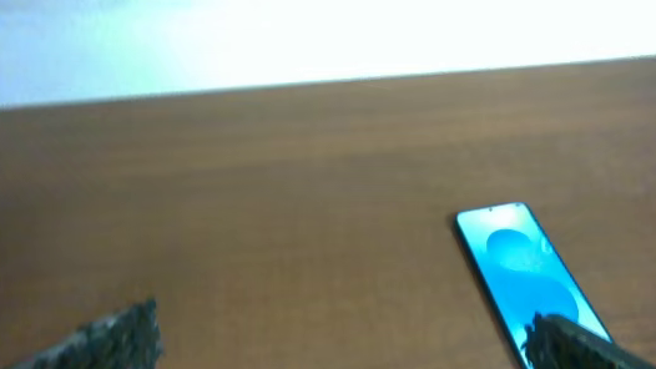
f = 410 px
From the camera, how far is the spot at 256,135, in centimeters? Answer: 47.8
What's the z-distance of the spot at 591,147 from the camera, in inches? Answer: 17.6
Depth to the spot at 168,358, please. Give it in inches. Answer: 12.2
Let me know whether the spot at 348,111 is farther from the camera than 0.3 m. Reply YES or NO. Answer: YES
